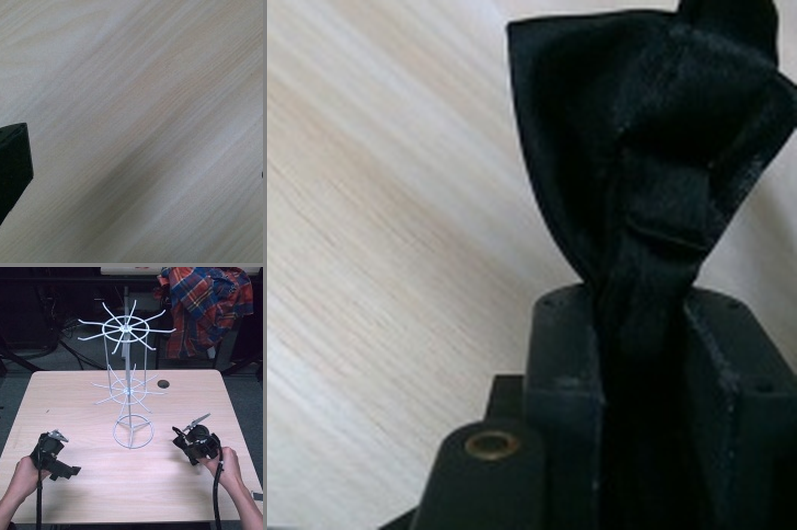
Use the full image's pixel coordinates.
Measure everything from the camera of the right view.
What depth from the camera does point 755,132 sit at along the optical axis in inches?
3.40

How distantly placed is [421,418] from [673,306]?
0.08 meters

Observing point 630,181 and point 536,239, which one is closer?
point 630,181

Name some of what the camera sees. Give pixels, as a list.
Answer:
- black satin bow tie (658, 126)

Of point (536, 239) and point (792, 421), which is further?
point (536, 239)

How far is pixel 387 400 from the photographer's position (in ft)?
0.49

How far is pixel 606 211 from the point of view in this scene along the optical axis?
3.65 inches

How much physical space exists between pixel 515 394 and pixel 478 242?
0.07m

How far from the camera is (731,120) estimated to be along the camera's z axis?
8.6 cm

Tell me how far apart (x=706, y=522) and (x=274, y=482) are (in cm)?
10.4

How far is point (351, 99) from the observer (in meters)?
0.16

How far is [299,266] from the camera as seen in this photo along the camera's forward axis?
0.15 m

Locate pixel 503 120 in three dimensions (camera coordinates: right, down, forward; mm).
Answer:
(-6, -34, 159)

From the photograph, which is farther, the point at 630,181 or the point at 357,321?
the point at 357,321

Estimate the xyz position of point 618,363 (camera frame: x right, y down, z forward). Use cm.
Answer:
(1.2, 1.4, 9.3)

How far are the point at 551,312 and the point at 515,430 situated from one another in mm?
27

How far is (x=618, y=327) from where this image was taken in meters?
0.09

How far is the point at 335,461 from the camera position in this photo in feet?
0.48
